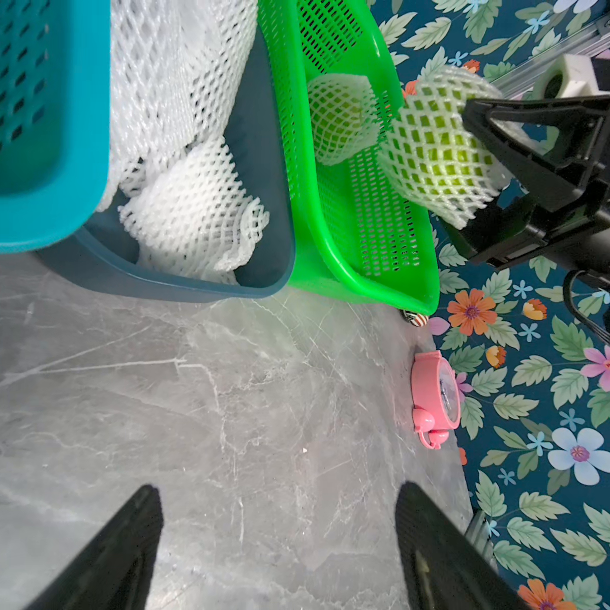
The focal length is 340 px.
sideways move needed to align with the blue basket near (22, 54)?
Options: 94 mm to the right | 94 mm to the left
94 mm to the left
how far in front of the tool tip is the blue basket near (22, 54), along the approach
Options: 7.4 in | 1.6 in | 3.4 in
3.4 in
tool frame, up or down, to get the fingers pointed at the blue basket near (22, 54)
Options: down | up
up
